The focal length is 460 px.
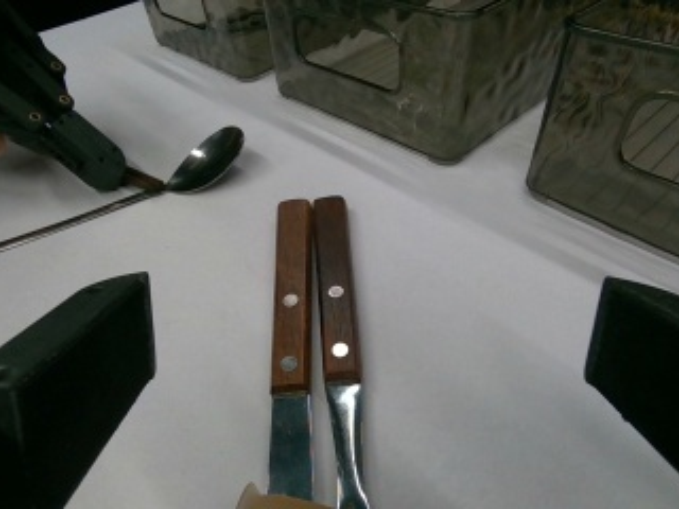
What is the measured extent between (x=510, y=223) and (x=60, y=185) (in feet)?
0.824

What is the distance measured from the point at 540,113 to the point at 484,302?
0.493ft

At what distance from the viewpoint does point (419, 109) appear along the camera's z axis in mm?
235

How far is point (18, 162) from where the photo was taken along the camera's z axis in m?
0.291

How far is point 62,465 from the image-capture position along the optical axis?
6.0 centimetres

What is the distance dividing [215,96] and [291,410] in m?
0.257

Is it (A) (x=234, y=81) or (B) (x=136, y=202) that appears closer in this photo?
(B) (x=136, y=202)

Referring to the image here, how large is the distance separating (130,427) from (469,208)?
16.9 cm

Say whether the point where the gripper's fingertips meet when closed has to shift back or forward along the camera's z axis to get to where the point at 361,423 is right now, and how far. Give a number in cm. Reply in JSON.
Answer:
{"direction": "forward", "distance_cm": 3.9}

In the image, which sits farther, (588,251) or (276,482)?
(588,251)

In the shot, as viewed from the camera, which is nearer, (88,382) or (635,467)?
(88,382)

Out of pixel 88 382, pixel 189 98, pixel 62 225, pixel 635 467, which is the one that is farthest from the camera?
pixel 189 98

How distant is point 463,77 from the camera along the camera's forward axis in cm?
21.3

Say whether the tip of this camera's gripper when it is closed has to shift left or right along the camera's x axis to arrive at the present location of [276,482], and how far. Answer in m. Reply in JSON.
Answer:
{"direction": "left", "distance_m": 0.023}

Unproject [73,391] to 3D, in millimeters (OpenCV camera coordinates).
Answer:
(-37, 19, 62)

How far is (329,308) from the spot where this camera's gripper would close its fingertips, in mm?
63

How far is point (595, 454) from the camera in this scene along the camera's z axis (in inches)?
5.44

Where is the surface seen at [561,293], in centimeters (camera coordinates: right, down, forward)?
(8.5, 1.5, 18.1)

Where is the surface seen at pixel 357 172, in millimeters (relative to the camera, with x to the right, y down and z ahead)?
(9, -44, 249)

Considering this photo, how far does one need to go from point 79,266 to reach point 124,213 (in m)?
0.039

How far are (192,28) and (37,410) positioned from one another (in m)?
0.367

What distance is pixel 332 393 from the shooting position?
15.4 centimetres

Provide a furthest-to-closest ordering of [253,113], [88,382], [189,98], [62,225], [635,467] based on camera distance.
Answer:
[189,98], [253,113], [62,225], [635,467], [88,382]

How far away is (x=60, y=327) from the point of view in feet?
0.210

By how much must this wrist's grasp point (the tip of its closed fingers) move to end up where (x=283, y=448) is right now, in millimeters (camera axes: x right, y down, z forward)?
(-22, 54, 30)

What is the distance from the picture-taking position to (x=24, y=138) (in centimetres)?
22.9

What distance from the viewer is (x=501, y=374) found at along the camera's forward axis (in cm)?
15.9
